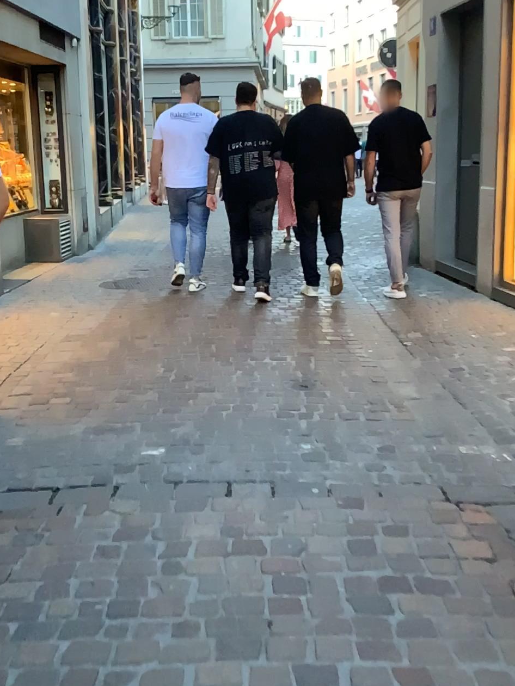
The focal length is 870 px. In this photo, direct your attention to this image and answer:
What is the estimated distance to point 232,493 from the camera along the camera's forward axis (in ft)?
10.8

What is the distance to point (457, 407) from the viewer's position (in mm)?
4397

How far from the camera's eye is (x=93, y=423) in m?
4.11

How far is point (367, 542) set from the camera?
111 inches

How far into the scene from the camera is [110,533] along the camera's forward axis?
2863 millimetres

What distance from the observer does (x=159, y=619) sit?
237 cm

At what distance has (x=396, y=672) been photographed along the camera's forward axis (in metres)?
2.15

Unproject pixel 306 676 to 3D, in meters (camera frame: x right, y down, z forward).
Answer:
(0.12, 0.80, 2.14)

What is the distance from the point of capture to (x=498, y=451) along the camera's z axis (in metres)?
3.76

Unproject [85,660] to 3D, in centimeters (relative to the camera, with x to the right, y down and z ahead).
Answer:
(-45, 83, 231)

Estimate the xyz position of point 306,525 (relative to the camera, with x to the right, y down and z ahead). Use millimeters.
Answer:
(163, 609, 2956)

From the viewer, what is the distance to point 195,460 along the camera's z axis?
365 cm

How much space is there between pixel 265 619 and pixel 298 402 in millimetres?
2063
